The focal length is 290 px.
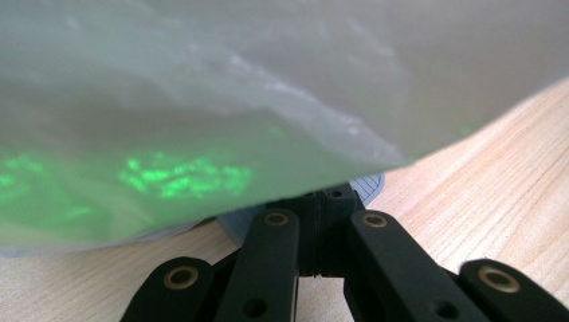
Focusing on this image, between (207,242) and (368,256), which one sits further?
(207,242)

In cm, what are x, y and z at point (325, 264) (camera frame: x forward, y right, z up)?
(8.4, 1.2, -3.0)

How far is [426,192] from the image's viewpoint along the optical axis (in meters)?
0.140

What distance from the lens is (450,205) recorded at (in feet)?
0.453

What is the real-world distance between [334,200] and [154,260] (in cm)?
7.2

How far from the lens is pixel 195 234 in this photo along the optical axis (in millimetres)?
115

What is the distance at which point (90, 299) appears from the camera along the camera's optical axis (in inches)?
3.85

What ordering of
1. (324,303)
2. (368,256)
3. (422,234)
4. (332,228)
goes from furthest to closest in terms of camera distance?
(422,234)
(324,303)
(332,228)
(368,256)

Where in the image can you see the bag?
(201,101)

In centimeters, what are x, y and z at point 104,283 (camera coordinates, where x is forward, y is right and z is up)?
(10.1, -6.3, -4.3)

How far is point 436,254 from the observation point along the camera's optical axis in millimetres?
123

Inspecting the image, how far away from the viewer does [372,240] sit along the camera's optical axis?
0.065 meters

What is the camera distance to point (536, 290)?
0.053 m

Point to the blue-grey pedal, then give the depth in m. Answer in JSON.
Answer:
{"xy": [368, 185], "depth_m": 0.122}

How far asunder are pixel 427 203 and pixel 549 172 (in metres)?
0.085

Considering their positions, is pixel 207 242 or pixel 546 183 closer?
pixel 207 242

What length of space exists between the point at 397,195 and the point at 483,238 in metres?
0.042

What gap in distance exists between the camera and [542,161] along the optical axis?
0.165 metres
